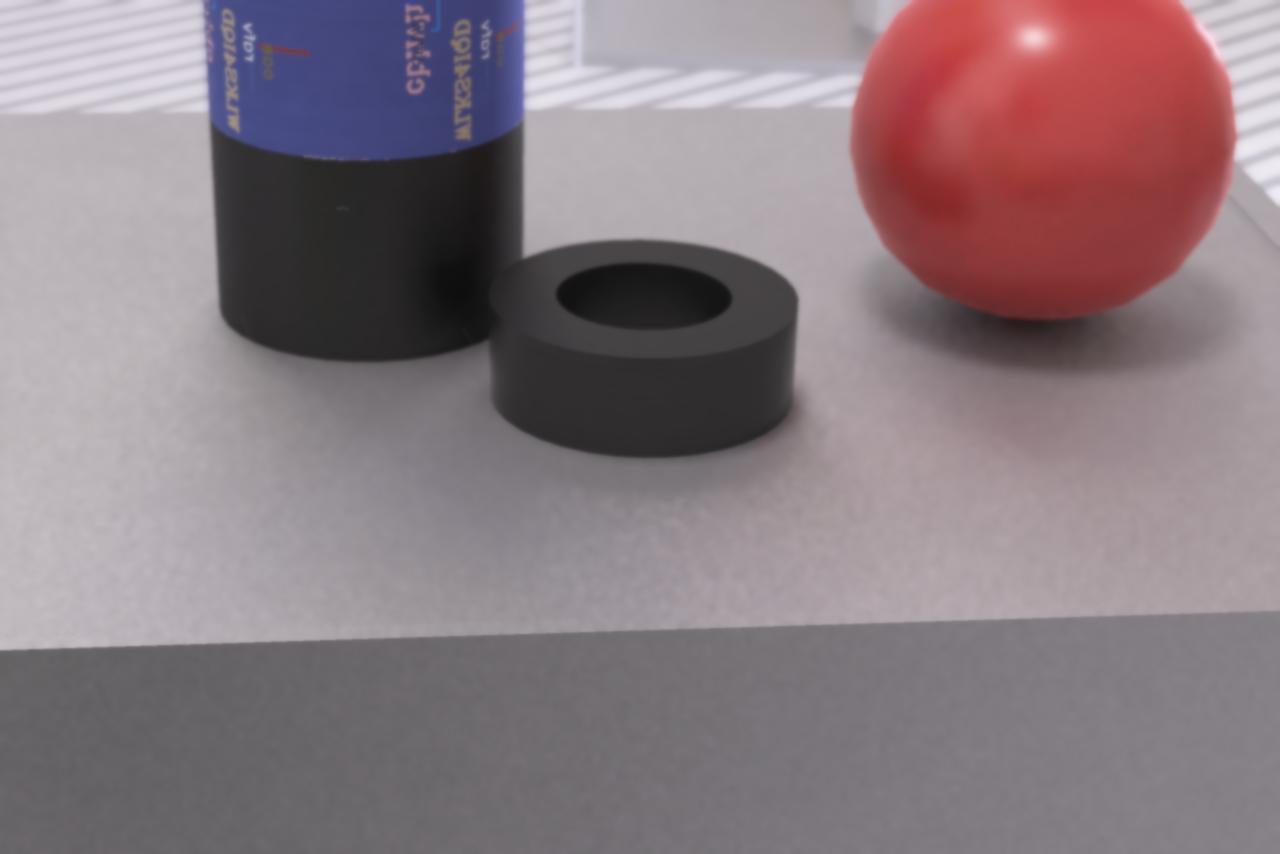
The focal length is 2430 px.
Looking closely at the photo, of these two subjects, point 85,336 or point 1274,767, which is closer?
point 1274,767

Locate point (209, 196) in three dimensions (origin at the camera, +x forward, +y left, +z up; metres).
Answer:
(0.534, 0.094, 0.051)

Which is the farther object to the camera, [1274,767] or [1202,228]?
[1202,228]

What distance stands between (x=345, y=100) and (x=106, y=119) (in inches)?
6.47

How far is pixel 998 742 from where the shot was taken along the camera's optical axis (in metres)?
0.39

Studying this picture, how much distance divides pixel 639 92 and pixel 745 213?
72.31 inches

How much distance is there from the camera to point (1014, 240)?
45.0 cm

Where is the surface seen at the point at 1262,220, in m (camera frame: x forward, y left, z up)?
(0.536, -0.137, 0.045)

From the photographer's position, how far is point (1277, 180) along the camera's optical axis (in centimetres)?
216.7

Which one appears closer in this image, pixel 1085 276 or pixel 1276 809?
pixel 1276 809

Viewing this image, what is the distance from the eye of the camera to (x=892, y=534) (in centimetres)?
39.9

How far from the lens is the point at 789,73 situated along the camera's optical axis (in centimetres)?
241.7

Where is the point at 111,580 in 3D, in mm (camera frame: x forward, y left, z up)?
(379, 82, -24)

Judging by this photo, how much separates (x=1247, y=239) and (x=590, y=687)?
0.730 ft

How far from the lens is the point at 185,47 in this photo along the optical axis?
2.44m

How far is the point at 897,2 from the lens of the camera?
2.50 m

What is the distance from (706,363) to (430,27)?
79 mm

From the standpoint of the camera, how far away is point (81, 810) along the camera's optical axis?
37.3 cm

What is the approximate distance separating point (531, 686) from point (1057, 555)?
0.09 m

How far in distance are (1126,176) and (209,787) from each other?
0.648 feet

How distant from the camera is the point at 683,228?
0.52 m
